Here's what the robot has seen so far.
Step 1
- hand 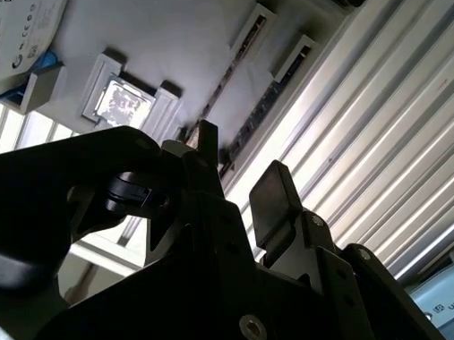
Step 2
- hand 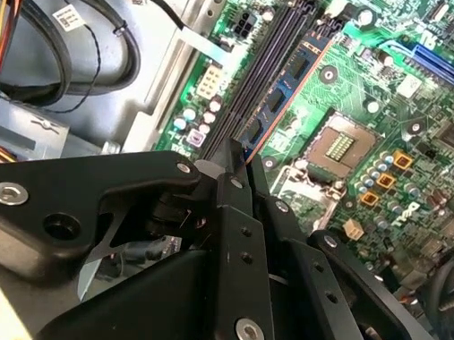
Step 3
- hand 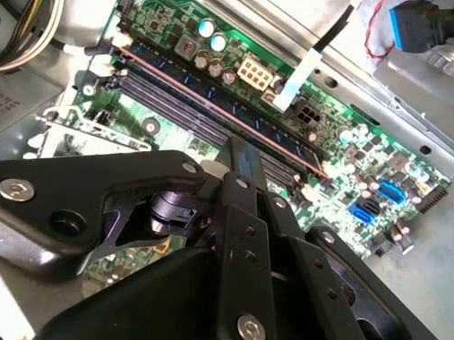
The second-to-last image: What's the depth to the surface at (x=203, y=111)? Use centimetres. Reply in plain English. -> Estimated at 24.0 cm.
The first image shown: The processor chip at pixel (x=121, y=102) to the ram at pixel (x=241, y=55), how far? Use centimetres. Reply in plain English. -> It's about 9.5 cm.
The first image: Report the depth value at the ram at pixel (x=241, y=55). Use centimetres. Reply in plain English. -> About 25.4 cm.
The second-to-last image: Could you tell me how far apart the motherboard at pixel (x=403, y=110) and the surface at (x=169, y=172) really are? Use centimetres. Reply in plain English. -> About 20.3 cm, straight-line.
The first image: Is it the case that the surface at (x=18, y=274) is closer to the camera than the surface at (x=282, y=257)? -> Yes.
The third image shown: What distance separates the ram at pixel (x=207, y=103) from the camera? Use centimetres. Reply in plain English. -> Maybe 19.2 cm.
